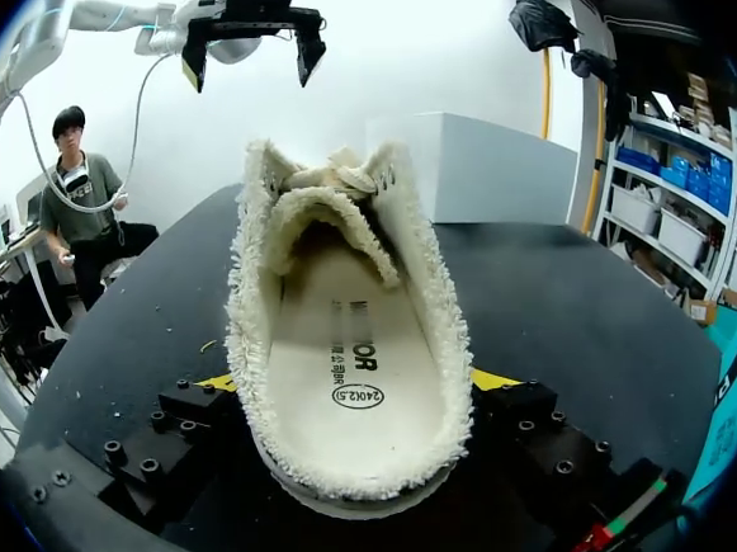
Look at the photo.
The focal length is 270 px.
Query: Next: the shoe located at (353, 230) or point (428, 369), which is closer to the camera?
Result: point (428, 369)
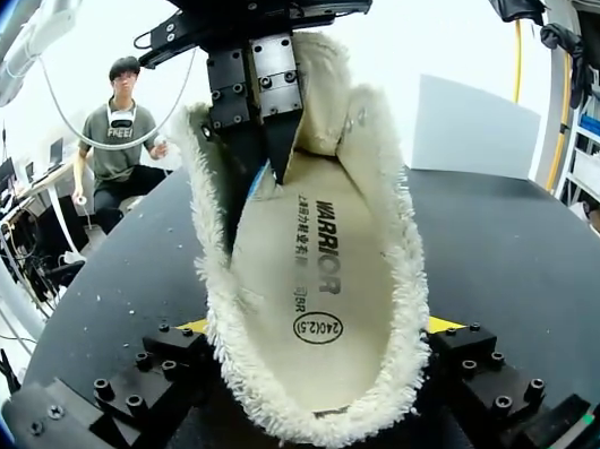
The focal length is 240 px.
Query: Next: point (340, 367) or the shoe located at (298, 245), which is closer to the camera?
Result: point (340, 367)
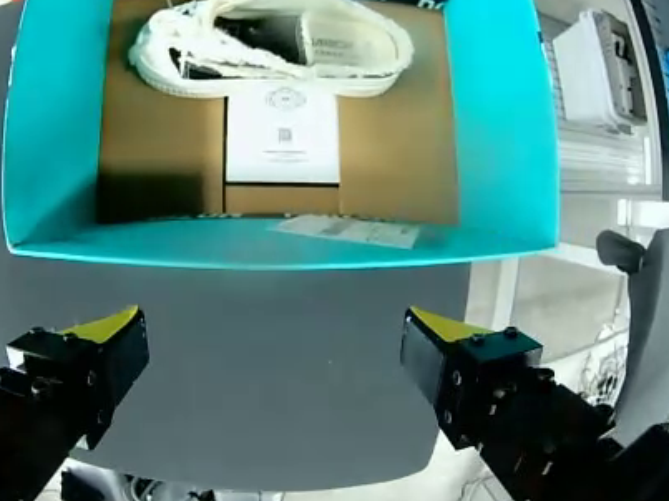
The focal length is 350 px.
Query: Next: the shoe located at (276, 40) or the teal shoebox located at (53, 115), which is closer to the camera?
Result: the teal shoebox
